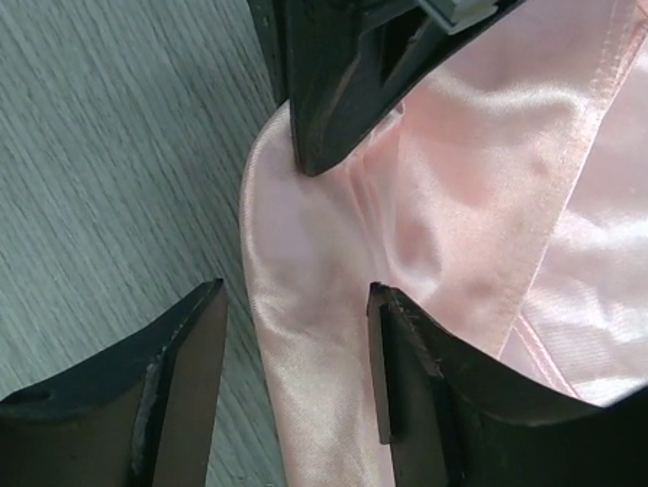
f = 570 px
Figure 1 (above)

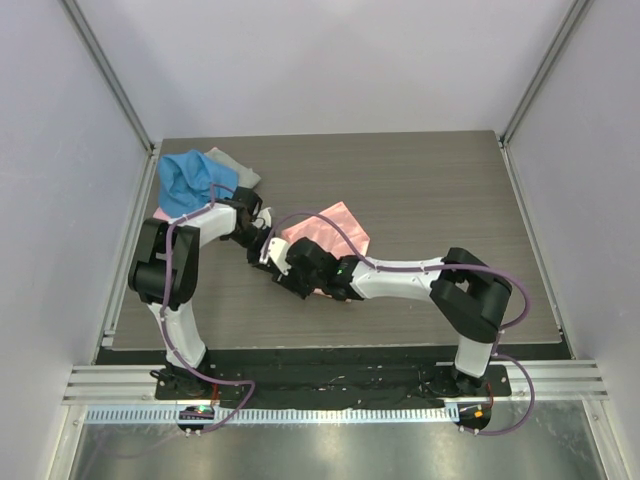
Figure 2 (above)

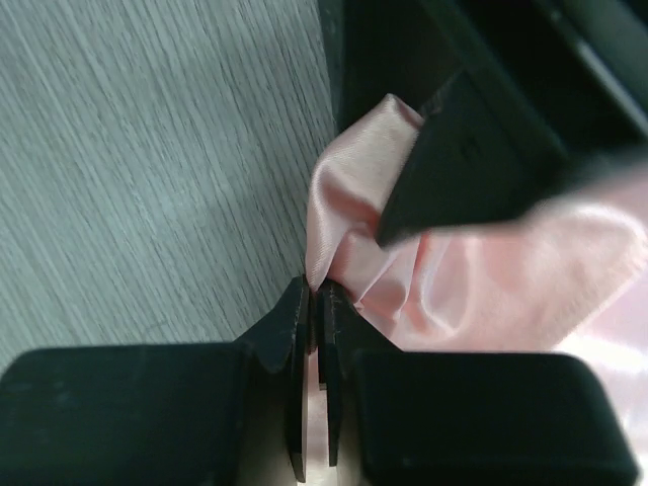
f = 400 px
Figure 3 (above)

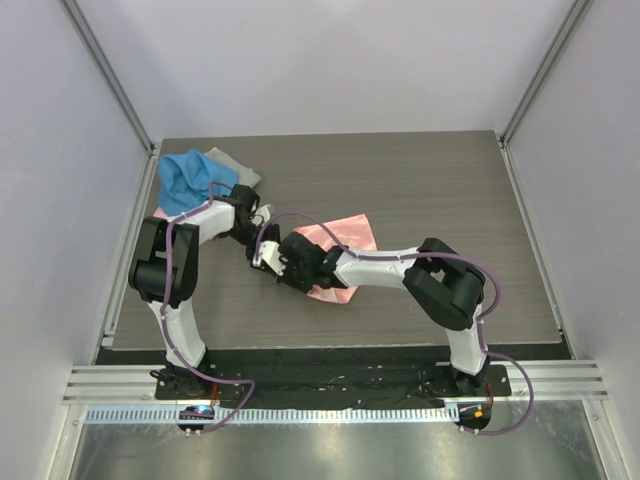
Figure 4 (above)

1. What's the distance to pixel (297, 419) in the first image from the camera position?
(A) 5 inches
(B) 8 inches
(B) 8 inches
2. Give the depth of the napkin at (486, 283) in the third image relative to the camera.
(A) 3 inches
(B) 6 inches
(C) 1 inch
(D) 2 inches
(B) 6 inches
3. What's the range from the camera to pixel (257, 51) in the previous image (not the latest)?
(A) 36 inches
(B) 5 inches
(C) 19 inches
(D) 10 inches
(B) 5 inches
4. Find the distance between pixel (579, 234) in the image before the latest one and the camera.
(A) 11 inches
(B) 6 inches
(B) 6 inches
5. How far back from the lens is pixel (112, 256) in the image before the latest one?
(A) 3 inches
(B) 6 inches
(B) 6 inches
